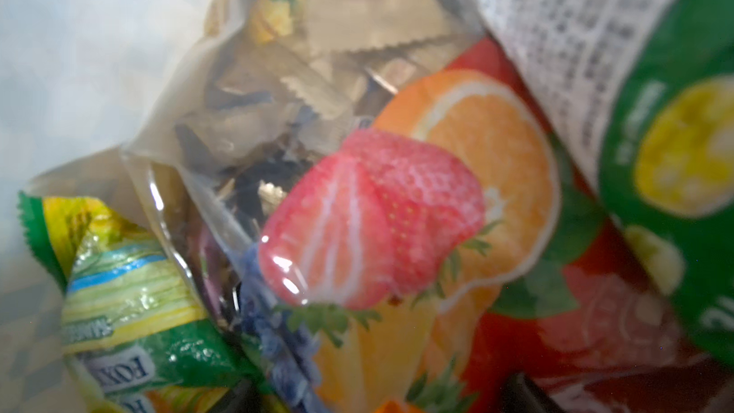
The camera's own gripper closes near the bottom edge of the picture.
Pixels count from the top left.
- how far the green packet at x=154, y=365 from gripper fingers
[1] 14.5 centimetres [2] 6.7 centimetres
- [2] 6.7 centimetres
